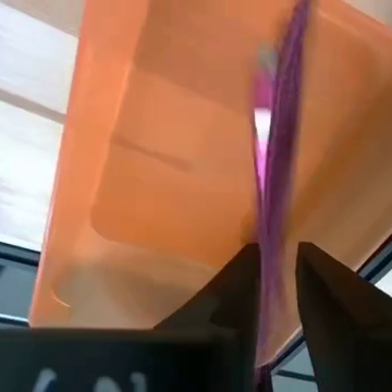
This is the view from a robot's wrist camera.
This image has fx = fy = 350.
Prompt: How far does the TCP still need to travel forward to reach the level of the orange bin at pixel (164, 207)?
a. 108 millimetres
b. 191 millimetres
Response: a.

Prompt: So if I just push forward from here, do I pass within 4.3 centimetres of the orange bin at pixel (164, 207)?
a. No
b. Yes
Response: a.

